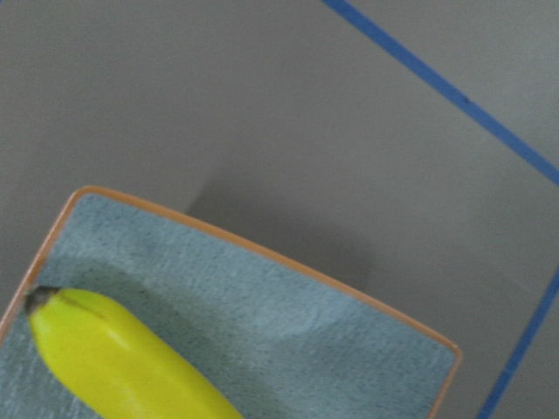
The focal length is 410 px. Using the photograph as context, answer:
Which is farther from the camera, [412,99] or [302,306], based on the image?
[412,99]

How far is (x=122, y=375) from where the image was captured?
16.9 cm

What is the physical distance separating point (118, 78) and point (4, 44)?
6.2cm

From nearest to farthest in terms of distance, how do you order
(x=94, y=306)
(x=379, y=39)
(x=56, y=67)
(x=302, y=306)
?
(x=94, y=306), (x=302, y=306), (x=56, y=67), (x=379, y=39)

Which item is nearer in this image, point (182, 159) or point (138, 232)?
point (138, 232)

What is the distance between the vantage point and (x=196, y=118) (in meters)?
0.24

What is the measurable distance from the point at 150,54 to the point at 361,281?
0.19 m

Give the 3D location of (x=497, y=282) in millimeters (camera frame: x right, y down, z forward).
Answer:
(156, 51, 290)

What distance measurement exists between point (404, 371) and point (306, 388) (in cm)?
5.3

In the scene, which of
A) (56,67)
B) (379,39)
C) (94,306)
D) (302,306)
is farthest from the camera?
(379,39)

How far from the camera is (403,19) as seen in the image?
270mm

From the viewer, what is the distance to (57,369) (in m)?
0.17

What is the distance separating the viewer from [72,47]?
0.23m

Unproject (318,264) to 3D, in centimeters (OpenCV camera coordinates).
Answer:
(2.5, 3.5, 26.3)

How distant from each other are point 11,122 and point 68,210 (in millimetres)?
94

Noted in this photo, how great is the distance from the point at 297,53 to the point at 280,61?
0.01 meters

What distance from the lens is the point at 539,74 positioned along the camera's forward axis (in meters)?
0.29

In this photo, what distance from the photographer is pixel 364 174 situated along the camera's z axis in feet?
0.88

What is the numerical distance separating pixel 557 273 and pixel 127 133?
1.037ft

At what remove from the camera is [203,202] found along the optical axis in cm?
24.7

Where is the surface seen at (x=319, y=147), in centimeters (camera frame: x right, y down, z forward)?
(2.6, -4.1, 26.1)

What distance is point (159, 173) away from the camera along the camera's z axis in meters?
0.24

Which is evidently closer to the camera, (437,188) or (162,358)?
(162,358)
